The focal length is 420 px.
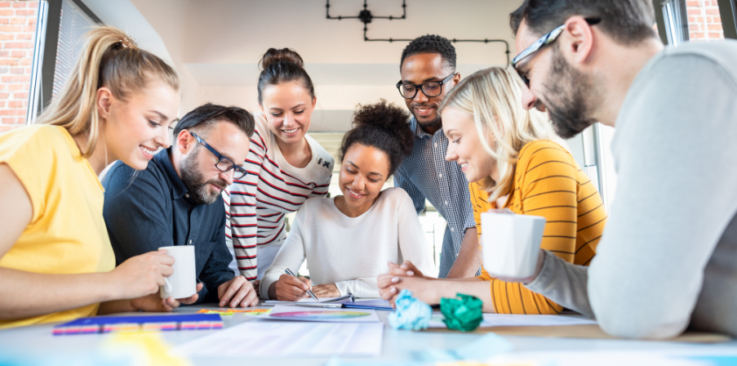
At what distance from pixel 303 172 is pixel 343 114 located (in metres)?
2.54

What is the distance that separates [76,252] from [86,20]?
2.66 meters

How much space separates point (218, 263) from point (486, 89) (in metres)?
1.16

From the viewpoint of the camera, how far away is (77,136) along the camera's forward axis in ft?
3.28

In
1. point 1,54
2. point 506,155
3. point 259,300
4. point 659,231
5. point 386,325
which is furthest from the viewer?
point 1,54

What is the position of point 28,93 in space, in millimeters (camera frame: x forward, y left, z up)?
(2371, 1902, 501)

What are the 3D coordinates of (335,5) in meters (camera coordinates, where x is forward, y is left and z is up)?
(4.07, 0.31, 1.71)

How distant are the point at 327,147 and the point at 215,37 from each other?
2194mm

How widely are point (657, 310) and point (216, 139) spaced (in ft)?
4.44

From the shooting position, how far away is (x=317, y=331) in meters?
0.68

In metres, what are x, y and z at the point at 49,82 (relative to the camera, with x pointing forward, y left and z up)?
(2.38, 1.79, 0.56)

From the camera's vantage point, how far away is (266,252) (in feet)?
7.23

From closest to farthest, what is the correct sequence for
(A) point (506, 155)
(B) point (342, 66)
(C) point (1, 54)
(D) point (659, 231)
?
(D) point (659, 231) < (A) point (506, 155) < (C) point (1, 54) < (B) point (342, 66)

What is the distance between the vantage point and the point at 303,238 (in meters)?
1.92

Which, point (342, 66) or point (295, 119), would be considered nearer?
point (295, 119)

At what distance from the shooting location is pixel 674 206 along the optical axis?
0.54m

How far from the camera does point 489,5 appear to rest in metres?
4.11

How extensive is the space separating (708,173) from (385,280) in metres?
0.78

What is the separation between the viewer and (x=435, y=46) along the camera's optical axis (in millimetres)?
1990

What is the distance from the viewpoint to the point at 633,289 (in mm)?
570

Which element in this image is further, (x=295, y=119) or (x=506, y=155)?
(x=295, y=119)

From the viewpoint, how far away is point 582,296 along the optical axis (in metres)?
0.82
